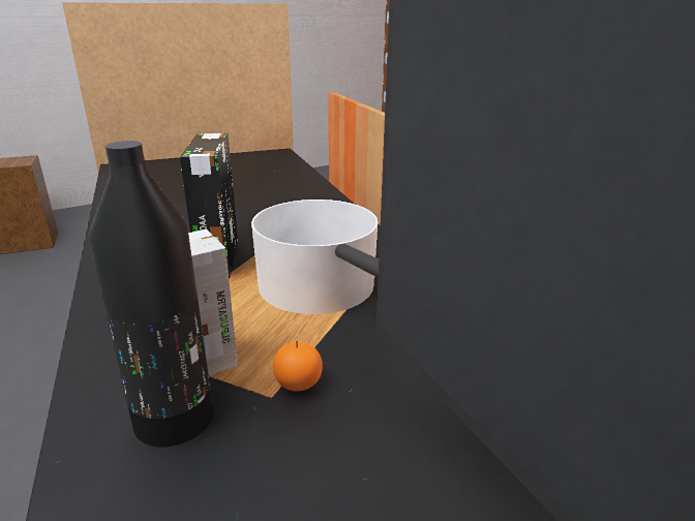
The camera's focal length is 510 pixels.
Q1. What's the straight distance from the box seen at (211, 189) over to the point at (359, 262)? No need to be exact. Don't use digits.
A1. two hundred ninety-two millimetres

Q2. Would you say the pot seen at (315, 266) sits under 1600 millimetres away from the camera? True or false?
A2. true

Q3. Depth estimate for the point at (46, 362), please. No need to be exact. Don't use digits.
A3. one thousand seven hundred eighty-three millimetres

